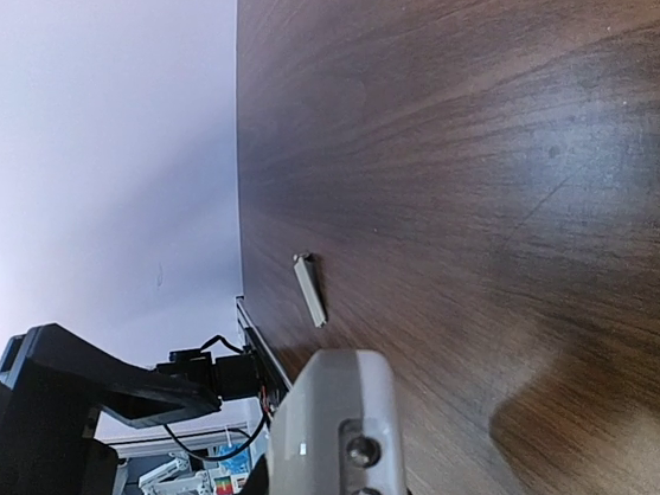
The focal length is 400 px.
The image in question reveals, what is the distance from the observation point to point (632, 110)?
82mm

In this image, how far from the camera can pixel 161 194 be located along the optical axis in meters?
0.628

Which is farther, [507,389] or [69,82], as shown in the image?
[69,82]

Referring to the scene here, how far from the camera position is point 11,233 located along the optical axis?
1.773 ft

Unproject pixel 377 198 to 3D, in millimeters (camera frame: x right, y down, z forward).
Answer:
(26, -27, 219)

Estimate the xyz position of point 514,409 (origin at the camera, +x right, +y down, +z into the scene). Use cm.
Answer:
(7.0, 6.0, 13.2)

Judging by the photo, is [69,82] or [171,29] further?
[171,29]

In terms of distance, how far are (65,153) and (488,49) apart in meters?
0.664

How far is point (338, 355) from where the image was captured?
0.214ft

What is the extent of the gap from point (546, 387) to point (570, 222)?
0.056 m

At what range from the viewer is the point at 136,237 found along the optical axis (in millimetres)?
625

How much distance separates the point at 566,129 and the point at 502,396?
0.323ft

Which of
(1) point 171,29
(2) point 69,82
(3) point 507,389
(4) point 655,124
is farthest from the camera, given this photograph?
(1) point 171,29

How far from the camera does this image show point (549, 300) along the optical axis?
0.384 ft

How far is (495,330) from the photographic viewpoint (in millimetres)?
142

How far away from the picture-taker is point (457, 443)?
0.163m

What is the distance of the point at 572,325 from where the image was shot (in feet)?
0.356

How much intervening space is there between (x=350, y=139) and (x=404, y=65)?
0.236ft

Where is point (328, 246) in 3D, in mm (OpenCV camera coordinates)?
(-1, 0, 292)

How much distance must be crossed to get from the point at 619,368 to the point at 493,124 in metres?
0.093

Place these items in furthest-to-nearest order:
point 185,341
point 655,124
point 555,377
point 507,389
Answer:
point 185,341 → point 507,389 → point 555,377 → point 655,124

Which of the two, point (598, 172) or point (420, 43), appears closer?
point (598, 172)

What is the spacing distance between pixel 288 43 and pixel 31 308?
621 millimetres
